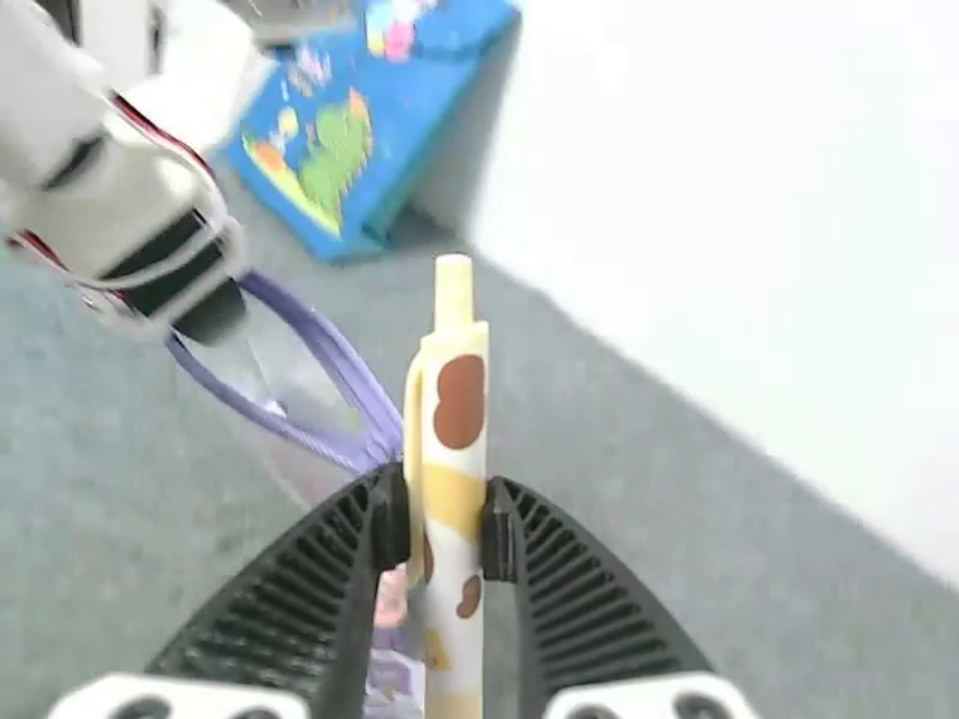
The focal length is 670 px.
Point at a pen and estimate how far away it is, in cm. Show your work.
Pixel: (450, 435)
Opposite edges: (409, 486), (484, 486)
Apparent span = 484 − 409 = 75 px
True span ≈ 1.3 cm
Depth = focal length × true span / apparent span = 670 × 1.3 / 75 = 11.6 cm
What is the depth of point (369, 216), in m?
0.59
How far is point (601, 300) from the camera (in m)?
0.60
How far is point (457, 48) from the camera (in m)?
0.56
